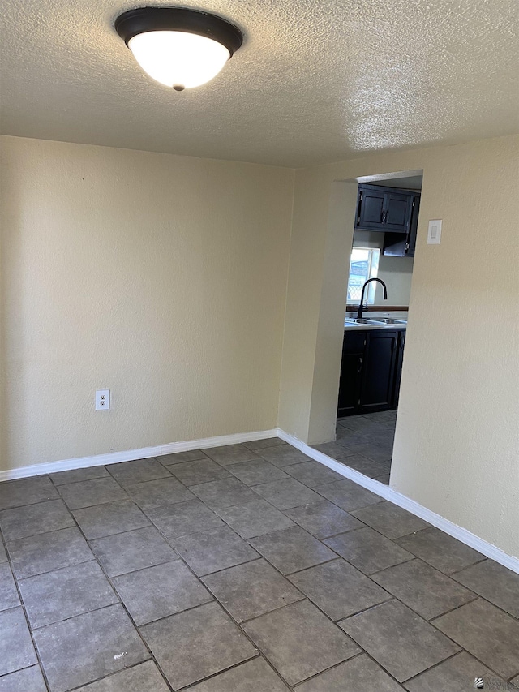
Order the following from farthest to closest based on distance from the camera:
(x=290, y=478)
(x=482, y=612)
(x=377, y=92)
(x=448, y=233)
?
(x=290, y=478) → (x=448, y=233) → (x=482, y=612) → (x=377, y=92)

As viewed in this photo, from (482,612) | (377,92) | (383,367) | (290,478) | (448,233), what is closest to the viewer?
(377,92)

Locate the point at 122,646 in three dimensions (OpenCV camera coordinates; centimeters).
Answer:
(-49, 109, 192)

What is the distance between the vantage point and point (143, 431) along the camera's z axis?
3.64 meters

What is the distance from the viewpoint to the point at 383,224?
15.5ft

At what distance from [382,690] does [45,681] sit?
3.68 ft

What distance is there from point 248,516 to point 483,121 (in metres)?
2.24

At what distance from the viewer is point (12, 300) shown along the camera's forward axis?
310cm

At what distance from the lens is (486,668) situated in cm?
191

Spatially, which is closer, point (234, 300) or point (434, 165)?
point (434, 165)

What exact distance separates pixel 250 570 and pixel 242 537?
11.3 inches

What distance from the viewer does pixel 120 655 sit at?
1.88m

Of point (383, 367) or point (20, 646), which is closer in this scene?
point (20, 646)

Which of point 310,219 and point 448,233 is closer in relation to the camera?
point 448,233

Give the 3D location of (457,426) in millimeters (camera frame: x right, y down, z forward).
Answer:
(1038, 420, 2779)

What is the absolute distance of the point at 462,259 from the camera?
2.71 metres

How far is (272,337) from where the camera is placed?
4039mm

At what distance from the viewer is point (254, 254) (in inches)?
150

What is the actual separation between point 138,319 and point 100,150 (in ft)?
3.46

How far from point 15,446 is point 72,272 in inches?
43.8

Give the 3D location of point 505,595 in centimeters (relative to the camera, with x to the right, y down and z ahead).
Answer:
(108, 110, 234)

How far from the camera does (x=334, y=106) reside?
82.0 inches

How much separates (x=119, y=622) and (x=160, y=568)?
0.38 metres
